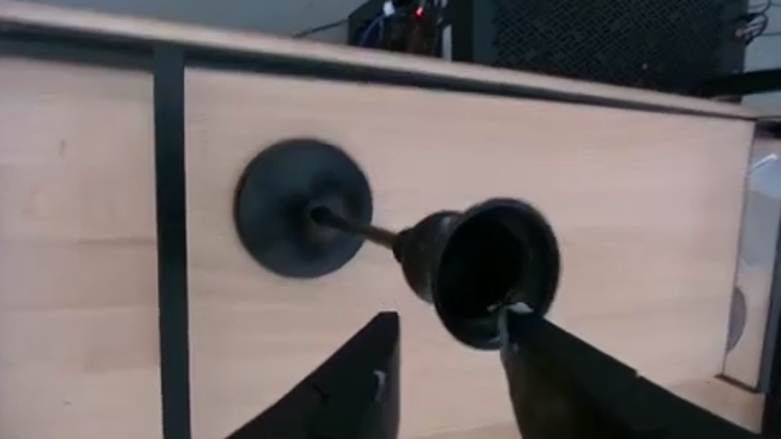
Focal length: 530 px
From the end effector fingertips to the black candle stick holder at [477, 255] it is 0.8 in.
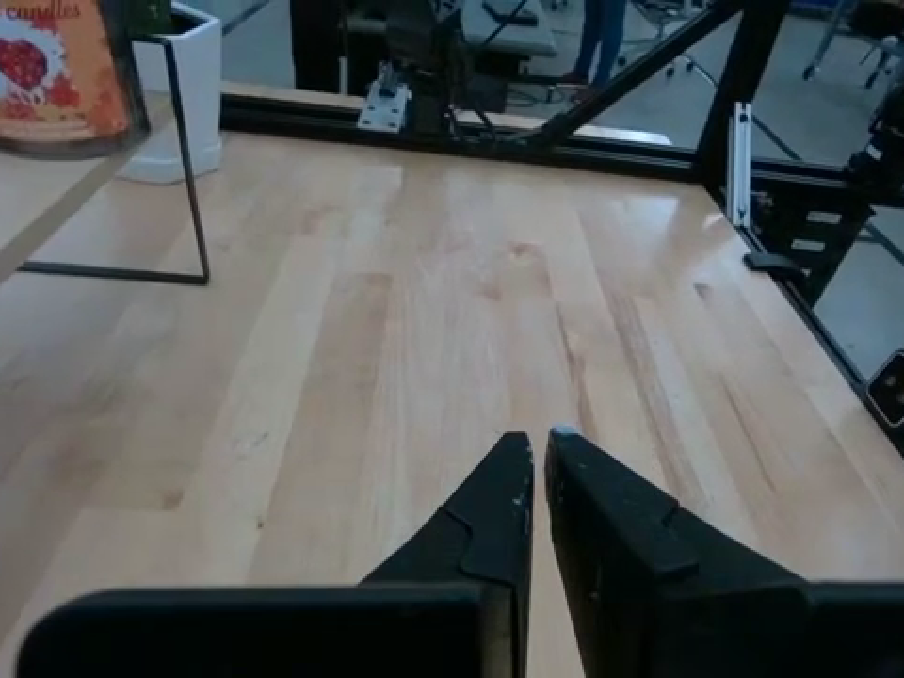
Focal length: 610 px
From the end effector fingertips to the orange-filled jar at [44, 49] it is 11.7 in.
